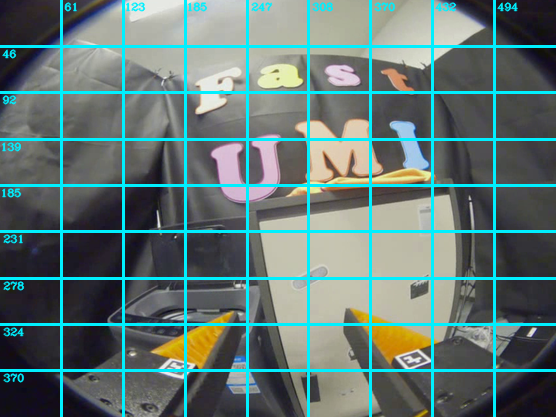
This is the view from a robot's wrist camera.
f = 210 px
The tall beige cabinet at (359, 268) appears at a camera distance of 11.1 in.
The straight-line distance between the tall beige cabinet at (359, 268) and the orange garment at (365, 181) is 5.6 in.
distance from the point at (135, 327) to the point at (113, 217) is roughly 16.8 in
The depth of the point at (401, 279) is 11.0 in.
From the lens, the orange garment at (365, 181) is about 10.8 in away.
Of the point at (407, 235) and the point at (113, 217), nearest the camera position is the point at (407, 235).
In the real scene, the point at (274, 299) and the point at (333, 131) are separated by 31.0 in, point to point.
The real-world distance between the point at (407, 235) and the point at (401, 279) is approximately 3.2 in.
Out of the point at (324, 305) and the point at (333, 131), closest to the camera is the point at (324, 305).
